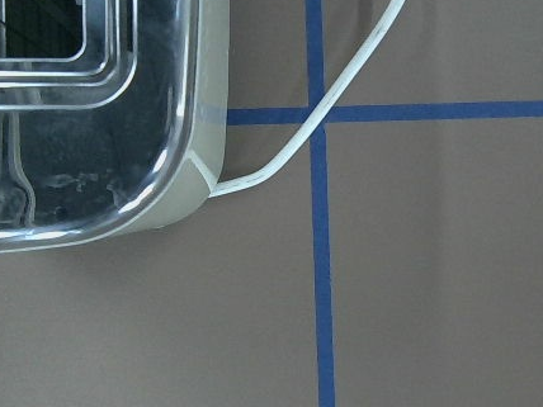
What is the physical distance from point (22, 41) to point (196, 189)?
96 millimetres

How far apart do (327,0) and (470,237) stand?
0.553ft

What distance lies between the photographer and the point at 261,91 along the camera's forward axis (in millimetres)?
355

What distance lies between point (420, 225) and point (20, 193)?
247 millimetres

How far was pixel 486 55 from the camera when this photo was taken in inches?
14.08

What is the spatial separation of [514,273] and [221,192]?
186mm

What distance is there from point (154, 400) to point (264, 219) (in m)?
0.13

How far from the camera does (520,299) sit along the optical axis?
1.178 ft

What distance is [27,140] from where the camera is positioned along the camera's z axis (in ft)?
0.57

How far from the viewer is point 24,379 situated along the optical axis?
1.165 ft

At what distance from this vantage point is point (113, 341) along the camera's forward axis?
1.168 ft

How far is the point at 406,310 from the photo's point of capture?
0.36 m

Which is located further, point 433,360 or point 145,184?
point 433,360

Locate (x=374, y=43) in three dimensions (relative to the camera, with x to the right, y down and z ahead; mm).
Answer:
(60, -93, 342)

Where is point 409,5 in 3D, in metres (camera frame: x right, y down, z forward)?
(0.084, -0.120, 0.356)

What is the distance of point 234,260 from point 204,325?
0.140 feet

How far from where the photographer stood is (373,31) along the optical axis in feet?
1.12

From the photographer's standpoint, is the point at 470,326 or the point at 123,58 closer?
the point at 123,58

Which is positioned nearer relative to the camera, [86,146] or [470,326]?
[86,146]

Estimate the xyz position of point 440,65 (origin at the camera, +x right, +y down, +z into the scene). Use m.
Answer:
(0.103, -0.085, 0.357)

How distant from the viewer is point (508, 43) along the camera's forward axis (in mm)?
358
